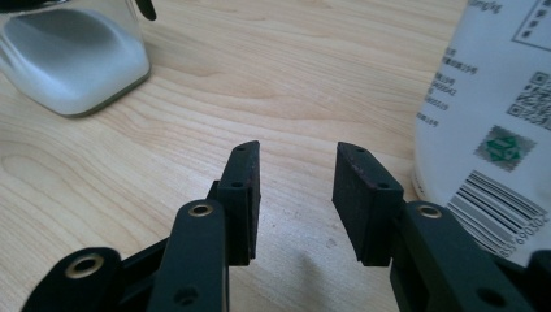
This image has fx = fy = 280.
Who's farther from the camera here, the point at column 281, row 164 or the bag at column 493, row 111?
the point at column 281, row 164
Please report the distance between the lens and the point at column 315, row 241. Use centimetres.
13.1 cm
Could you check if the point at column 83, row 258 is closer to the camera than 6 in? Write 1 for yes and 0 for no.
1
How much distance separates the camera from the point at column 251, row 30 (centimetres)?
25.9 cm
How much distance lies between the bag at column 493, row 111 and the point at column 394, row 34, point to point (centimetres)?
19.9 cm
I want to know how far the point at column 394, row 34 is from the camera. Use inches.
10.4 in
